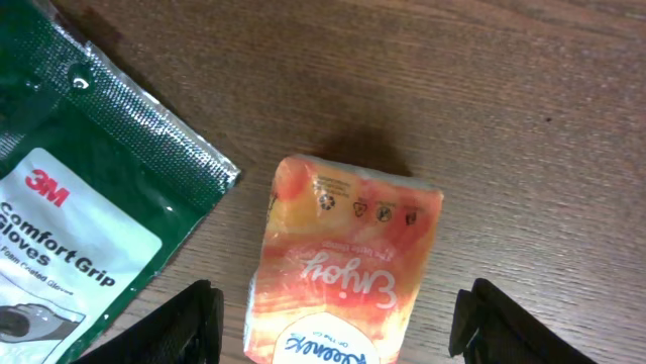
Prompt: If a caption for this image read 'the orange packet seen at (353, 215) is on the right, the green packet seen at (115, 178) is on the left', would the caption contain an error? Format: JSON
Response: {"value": "no"}

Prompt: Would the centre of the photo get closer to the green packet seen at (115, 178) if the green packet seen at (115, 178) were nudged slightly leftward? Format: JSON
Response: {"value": "no"}

